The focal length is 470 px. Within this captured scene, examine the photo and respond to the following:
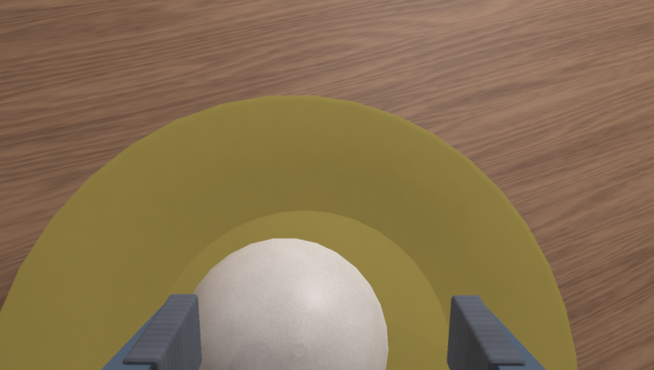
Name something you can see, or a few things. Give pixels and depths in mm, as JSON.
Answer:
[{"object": "plate", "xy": [279, 190], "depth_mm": 218}, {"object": "ball", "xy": [289, 311], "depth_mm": 137}]

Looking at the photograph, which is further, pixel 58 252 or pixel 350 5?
pixel 350 5

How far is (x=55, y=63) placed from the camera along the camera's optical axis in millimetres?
219

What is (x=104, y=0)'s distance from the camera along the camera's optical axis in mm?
232

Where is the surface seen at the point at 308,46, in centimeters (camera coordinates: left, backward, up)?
(1.0, -24.9, 7.4)

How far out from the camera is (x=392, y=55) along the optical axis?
0.846 ft

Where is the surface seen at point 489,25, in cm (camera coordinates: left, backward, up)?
(-9.6, -27.7, 9.5)

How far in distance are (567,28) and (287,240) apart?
9.28 inches

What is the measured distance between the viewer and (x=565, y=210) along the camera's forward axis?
0.26 metres

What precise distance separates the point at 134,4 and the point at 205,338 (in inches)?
6.96

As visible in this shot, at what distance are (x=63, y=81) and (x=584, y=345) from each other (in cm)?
28.6

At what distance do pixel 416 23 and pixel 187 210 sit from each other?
0.16 m

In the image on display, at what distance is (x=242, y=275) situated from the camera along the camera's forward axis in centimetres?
14.8

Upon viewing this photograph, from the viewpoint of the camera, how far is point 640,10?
30.6cm

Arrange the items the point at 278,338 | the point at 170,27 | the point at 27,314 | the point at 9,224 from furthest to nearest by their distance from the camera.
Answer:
the point at 170,27 > the point at 9,224 > the point at 27,314 > the point at 278,338

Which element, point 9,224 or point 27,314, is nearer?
point 27,314

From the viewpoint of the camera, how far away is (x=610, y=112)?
10.99 inches

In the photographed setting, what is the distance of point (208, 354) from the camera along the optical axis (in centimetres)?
13.8
